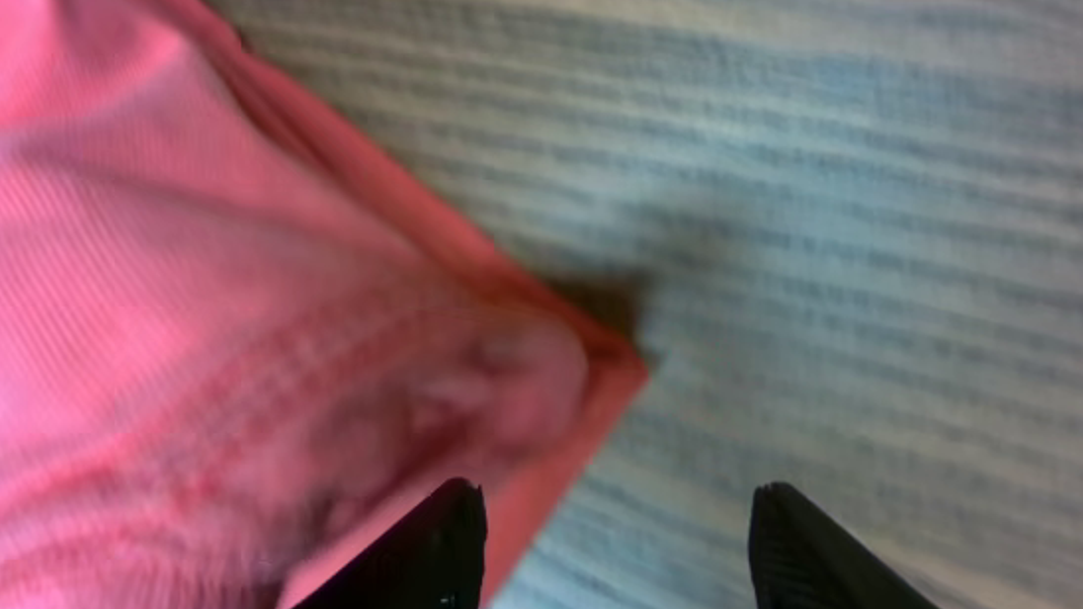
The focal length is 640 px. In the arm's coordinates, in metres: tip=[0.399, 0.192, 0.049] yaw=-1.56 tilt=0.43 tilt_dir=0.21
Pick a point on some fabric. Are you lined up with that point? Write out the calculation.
Fabric: at (246, 275)
Where the gripper would land: (636, 426)
Offset right in the image ≈ -0.089 m
Offset up in the image ≈ 0.034 m
Image right, in the arm's axes = (cos(yaw), sin(yaw)) = (cos(-1.56), sin(-1.56)) = (0.011, -1.000)
Image up, in the arm's axes = (-sin(yaw), cos(yaw)) = (1.000, 0.011)
Move = offset right × image right + offset up × image up = -0.089 × (0.011, -1.000) + 0.034 × (1.000, 0.011) = (0.033, 0.089) m
New position = tip + move = (0.399, 0.192) + (0.033, 0.089) = (0.432, 0.281) m
Length of the move = √(0.033² + 0.089²) = 0.095 m
Lined up (within 0.02 m)? 0.095 ≥ 0.02, so no
